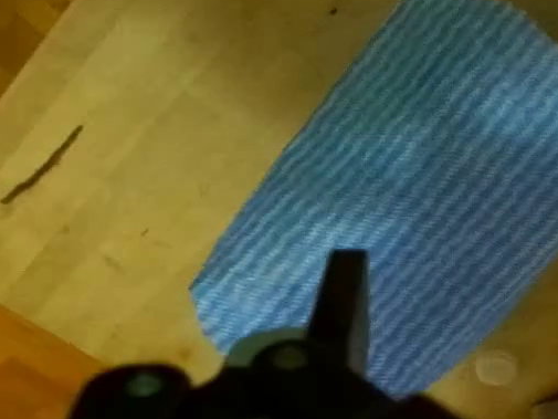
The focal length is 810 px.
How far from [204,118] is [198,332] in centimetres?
16.5

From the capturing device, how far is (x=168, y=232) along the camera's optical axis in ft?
1.668

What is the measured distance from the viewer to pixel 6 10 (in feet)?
4.990

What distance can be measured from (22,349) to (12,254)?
1610mm

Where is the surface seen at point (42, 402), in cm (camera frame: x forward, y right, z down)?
(217.5, -57.3, 48.0)

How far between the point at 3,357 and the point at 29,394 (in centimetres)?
13.2

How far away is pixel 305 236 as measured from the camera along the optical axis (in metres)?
0.315

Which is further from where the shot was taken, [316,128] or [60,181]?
[60,181]

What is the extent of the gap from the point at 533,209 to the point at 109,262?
12.00 inches

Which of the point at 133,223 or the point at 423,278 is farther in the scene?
the point at 133,223

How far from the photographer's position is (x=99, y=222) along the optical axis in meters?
0.513

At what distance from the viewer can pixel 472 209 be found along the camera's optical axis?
0.305 meters

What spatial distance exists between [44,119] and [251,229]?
197 mm

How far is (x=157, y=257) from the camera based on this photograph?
52.3 cm

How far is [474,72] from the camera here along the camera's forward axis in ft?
1.017

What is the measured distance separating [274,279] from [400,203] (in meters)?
0.057

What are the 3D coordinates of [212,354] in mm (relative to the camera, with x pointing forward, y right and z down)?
(567, -42, 97)

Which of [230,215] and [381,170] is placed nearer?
[381,170]

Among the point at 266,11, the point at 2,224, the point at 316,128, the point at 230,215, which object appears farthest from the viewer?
the point at 2,224

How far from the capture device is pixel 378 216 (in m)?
0.307

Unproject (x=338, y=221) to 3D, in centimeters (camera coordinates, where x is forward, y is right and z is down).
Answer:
(31.1, 2.3, 0.5)

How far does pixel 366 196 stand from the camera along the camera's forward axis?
1.018ft

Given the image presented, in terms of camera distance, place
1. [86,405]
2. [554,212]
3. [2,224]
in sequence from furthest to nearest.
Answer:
1. [2,224]
2. [554,212]
3. [86,405]
